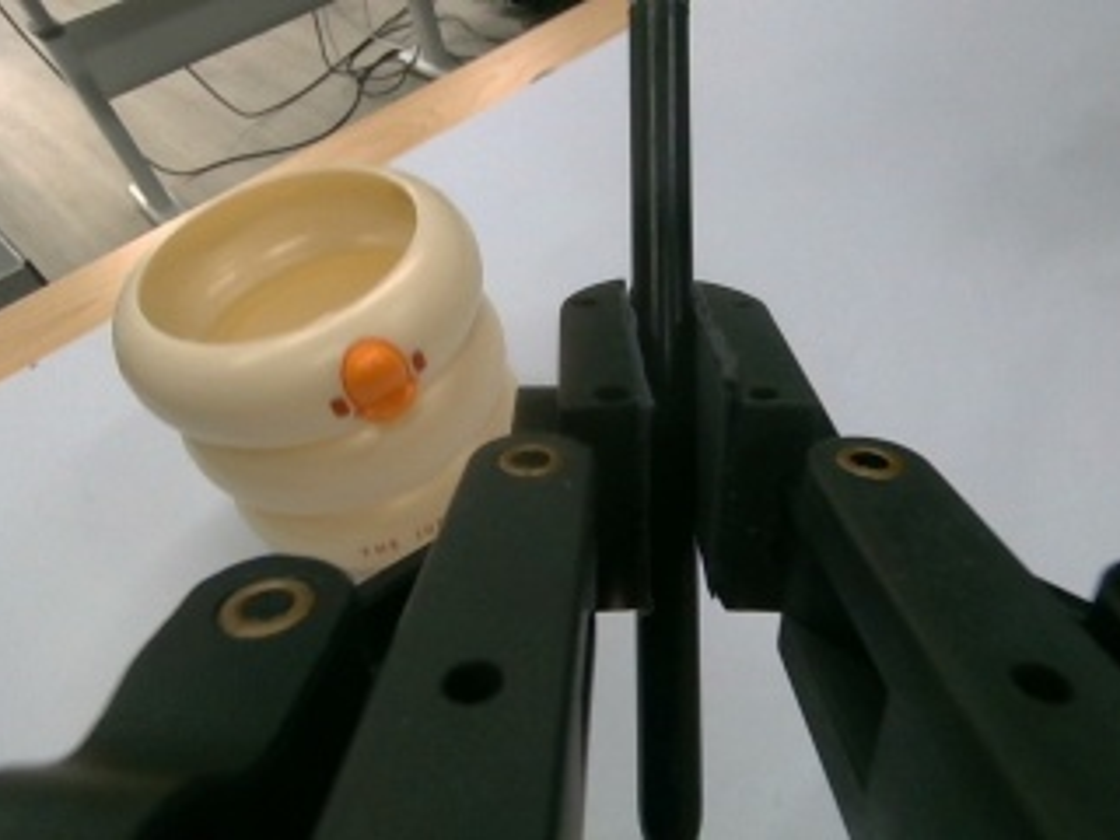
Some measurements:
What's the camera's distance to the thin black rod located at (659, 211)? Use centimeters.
10.9 cm
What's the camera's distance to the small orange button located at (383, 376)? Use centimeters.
18.7 cm
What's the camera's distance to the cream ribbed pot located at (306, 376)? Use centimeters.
18.4 cm
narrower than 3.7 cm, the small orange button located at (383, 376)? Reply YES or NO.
YES
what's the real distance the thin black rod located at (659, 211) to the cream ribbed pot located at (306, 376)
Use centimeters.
11.2 cm
